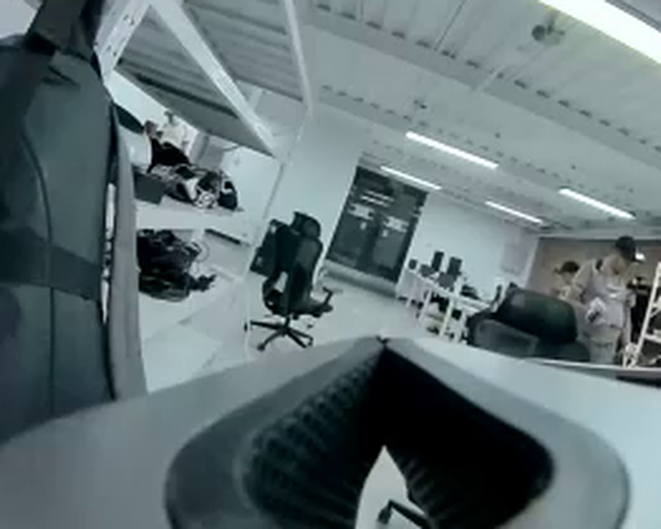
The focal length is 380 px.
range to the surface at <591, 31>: 192 cm
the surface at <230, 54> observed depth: 201 cm
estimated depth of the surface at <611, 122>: 303 cm
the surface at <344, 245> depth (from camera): 523 cm
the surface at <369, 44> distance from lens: 308 cm
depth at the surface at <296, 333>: 387 cm
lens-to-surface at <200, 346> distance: 261 cm
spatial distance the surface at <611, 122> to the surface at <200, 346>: 418 cm
